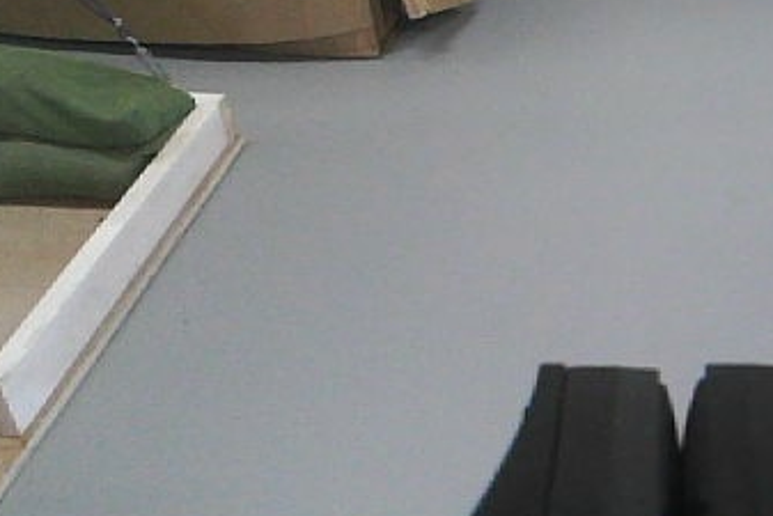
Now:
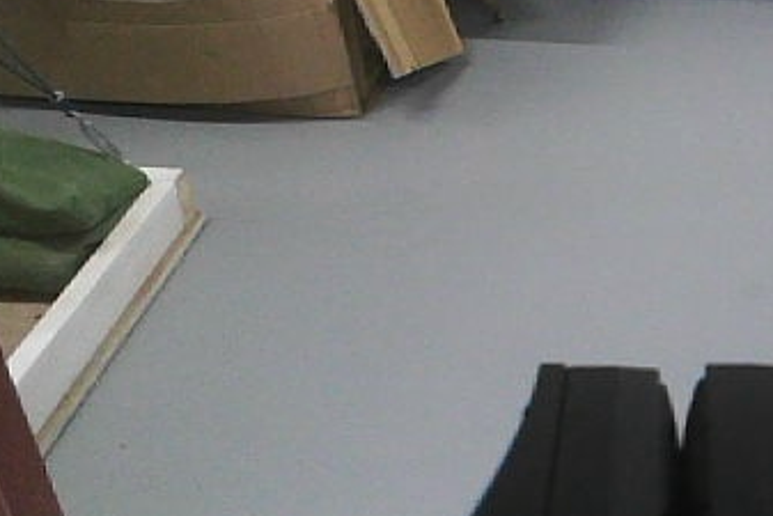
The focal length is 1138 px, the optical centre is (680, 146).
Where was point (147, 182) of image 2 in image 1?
[195, 104]
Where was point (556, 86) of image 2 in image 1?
[557, 30]
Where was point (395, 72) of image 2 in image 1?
[412, 14]
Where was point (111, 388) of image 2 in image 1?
[171, 277]
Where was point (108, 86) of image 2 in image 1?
[149, 28]
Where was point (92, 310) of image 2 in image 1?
[153, 210]
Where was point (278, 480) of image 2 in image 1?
[324, 347]
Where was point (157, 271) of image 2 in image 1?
[204, 183]
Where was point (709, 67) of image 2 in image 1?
[698, 14]
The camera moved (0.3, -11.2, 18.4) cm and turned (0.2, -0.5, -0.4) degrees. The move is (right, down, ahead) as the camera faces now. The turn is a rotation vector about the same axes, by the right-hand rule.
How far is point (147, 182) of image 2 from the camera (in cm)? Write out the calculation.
In image 1: (195, 104)
Lens distortion: small
Without the rotation = (195, 104) rotated by (-0.2, 0.5, 0.4) degrees = (207, 105)
Disparity in y = 105 - 182 = -77 px
Pixels from centre = 105 - 146 = -41 px
Depth = (focal length · move down - pixels from centre · move ahead) / disparity = (1138 · (-11.2) - (-41) · 18.4) / (-77) = (-12745.6 - (-754.4)) / (-77) = -11991.2 / (-77) = 155.7 cm
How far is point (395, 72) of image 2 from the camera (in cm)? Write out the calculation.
In image 1: (412, 14)
Lens distortion: small
Without the rotation = (412, 14) rotated by (-0.2, 0.5, 0.4) degrees = (423, 16)
Disparity in y = 16 - 72 = -56 px
Pixels from centre = 16 - 146 = -130 px
Depth = (focal length · move down - pixels from centre · move ahead) / disparity = (1138 · (-11.2) - (-130) · 18.4) / (-56) = (-12745.6 - (-2392)) / (-56) = -10353.6 / (-56) = 184.9 cm
